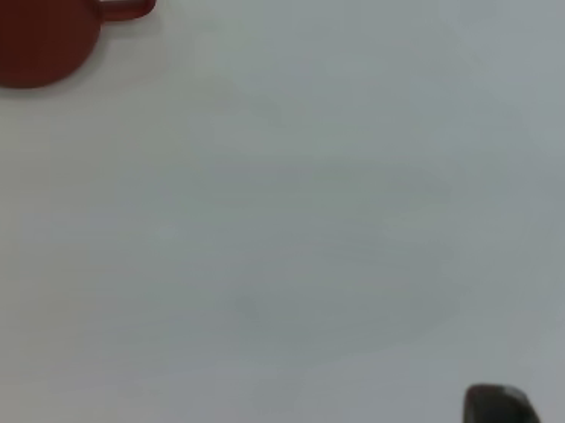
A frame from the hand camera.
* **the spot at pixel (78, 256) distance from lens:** 50.8 cm
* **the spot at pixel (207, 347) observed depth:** 48.7 cm
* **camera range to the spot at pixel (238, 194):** 53.3 cm
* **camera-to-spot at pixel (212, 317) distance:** 49.5 cm
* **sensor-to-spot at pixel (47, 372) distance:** 47.6 cm
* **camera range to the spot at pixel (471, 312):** 50.6 cm
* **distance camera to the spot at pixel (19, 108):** 55.1 cm
